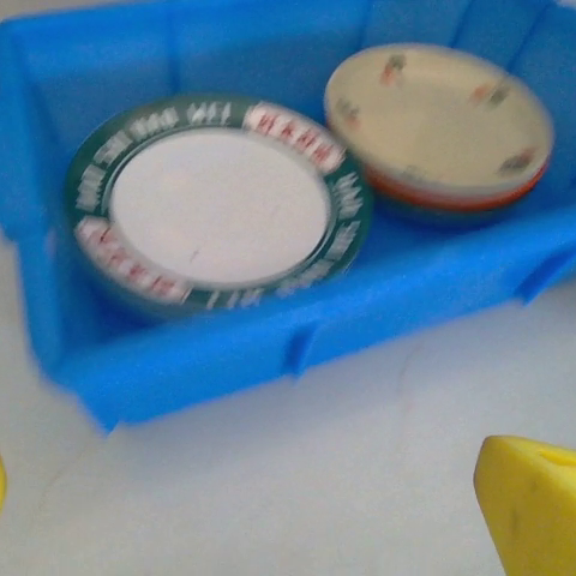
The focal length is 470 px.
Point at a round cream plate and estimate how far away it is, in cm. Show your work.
Pixel: (437, 120)
Edge pixels: (328, 88), (547, 158)
Span in pixels = √((547 − 328)² + (158 − 88)²) = 230 px
True span ≈ 15.1 cm
Depth = focal length × true span / span in pixels = 470 × 15.1 / 230 = 30.9 cm
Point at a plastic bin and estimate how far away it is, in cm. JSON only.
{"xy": [71, 69], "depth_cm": 29.5}
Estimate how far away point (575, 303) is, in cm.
29.2
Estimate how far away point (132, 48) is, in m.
0.300
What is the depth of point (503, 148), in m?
0.322
